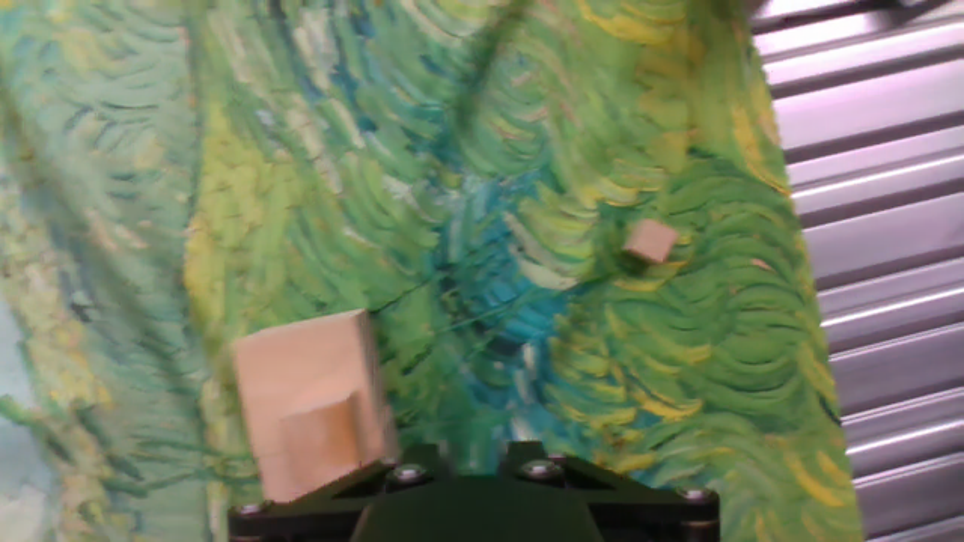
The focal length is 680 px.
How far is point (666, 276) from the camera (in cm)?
40.9
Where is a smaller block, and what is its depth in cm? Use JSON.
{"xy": [651, 241], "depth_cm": 39.0}
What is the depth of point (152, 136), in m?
0.39
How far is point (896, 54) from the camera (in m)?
0.42
